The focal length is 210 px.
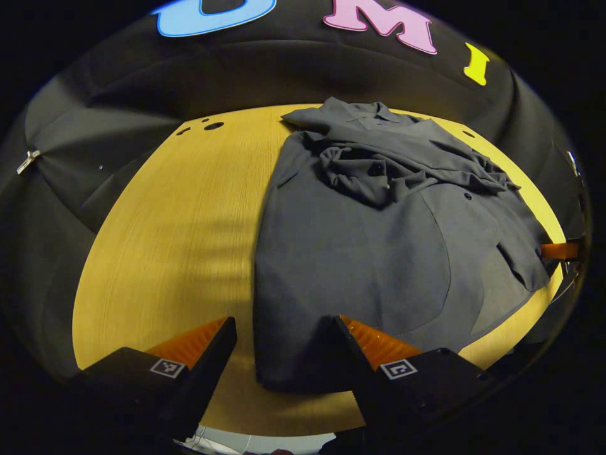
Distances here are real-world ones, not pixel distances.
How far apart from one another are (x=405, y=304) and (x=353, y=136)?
24.4 cm

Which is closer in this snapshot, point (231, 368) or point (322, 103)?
point (231, 368)

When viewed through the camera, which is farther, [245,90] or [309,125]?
[245,90]

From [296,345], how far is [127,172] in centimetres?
65.8

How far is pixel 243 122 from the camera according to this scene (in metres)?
0.406

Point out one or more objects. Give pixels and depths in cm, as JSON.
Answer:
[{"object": "dark grey button-up garment", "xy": [361, 252], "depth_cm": 18.4}]

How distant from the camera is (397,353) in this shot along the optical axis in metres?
0.080

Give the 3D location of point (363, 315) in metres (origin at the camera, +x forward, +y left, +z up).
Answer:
(0.147, -0.052, -0.081)

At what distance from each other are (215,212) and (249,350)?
0.550ft

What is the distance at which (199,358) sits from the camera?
7.2 cm

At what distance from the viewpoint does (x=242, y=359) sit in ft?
0.392

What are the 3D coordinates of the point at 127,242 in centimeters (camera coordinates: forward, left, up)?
(18.6, 22.3, -2.1)

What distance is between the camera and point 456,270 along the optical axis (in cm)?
16.7

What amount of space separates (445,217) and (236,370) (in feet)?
0.946

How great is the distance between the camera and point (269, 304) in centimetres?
14.8

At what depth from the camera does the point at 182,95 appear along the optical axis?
0.354 meters

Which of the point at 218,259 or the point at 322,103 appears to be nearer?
the point at 218,259

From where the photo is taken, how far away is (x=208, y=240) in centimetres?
18.9
